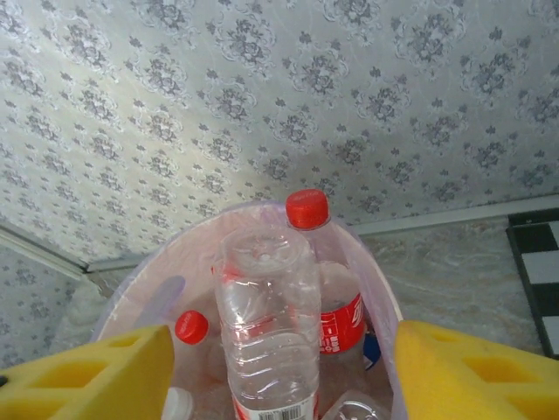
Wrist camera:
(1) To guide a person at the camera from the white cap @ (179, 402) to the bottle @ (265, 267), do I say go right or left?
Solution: right
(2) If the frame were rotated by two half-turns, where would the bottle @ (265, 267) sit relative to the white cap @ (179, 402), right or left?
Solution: right
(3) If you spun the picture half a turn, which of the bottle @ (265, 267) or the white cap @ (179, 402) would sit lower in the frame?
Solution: the bottle
